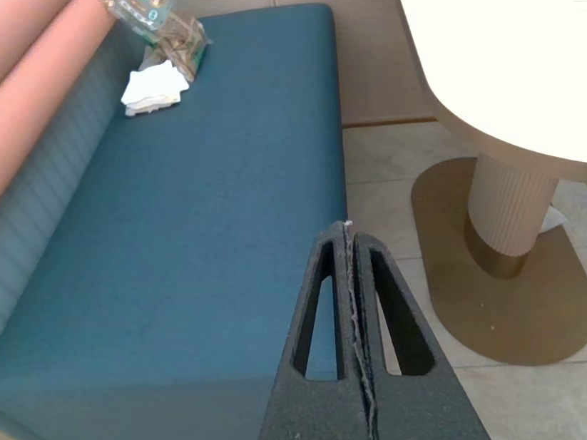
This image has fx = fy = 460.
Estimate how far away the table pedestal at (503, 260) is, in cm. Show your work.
Actual size ~ 39.5 cm
Opposite edges: (427, 276), (572, 246)
Size in the image = sqrt((572 - 427)**2 + (276 - 246)**2) = 148 px
Distance = focal length * actual size / size in the image = 460 * 39.5 / 148 = 122.8 cm
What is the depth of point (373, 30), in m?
1.404
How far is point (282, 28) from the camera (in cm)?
121.6
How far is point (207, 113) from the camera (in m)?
0.987
